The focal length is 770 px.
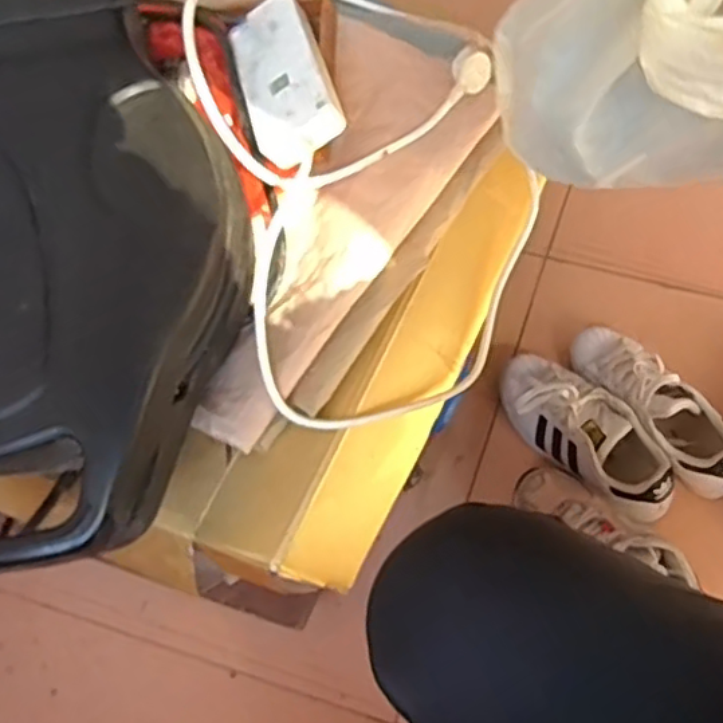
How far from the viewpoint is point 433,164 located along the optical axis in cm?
68.8

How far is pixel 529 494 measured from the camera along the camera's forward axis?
821 millimetres

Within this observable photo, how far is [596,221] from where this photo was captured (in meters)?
1.003

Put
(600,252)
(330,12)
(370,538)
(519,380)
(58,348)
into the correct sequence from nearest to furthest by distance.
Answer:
(58,348), (370,538), (330,12), (519,380), (600,252)

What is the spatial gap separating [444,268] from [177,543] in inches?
12.76

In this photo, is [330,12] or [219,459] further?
[330,12]

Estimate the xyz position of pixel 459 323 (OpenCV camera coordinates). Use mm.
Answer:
(92, -34, 699)

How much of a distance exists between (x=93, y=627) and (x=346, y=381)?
48.0cm

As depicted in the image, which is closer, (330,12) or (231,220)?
(231,220)

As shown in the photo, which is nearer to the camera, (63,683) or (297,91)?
(297,91)

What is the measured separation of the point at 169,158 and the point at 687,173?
14.61 inches

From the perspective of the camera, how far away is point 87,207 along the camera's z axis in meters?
0.598

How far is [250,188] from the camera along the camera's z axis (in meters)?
0.688

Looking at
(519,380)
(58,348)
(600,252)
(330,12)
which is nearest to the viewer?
(58,348)

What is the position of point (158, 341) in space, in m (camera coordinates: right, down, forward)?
(-0.135, -0.012, 0.564)

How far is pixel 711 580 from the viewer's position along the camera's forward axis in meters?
0.805

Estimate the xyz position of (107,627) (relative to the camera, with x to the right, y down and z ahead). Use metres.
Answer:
(-0.278, 0.301, 0.906)

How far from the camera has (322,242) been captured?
684 mm

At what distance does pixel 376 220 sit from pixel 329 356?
0.123m

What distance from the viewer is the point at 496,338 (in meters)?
0.965

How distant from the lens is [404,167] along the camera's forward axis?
69.0cm

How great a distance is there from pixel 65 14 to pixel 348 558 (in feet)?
1.532

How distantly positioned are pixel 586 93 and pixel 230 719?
717 millimetres
